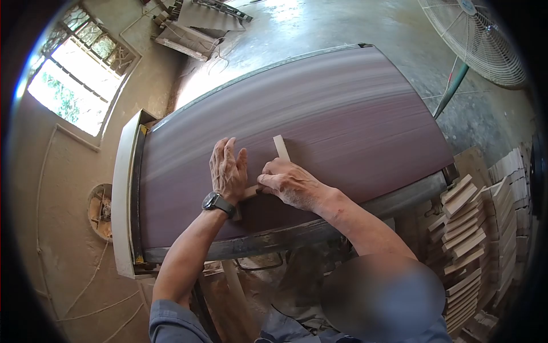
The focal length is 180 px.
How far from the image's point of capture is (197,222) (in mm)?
293

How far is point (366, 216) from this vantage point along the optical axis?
0.25 metres

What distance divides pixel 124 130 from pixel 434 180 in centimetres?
121.7

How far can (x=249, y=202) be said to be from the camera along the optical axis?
37.0cm

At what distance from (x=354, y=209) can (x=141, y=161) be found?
29.24 inches

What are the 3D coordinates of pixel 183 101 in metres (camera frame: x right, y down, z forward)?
(-1.235, -0.963, 1.923)

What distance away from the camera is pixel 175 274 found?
206 mm

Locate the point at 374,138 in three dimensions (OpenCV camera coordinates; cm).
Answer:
(22.2, -8.2, 35.0)

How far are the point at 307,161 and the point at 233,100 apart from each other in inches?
11.24

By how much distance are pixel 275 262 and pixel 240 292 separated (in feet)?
1.01

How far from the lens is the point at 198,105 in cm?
52.5

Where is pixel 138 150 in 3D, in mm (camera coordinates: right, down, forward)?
(-570, -98, 546)

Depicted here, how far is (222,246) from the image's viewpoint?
37.0cm

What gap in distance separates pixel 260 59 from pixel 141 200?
1976 millimetres

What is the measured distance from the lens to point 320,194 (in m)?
0.28

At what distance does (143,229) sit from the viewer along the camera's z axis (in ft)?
1.47

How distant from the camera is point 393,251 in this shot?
0.658 ft

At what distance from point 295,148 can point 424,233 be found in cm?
47.1
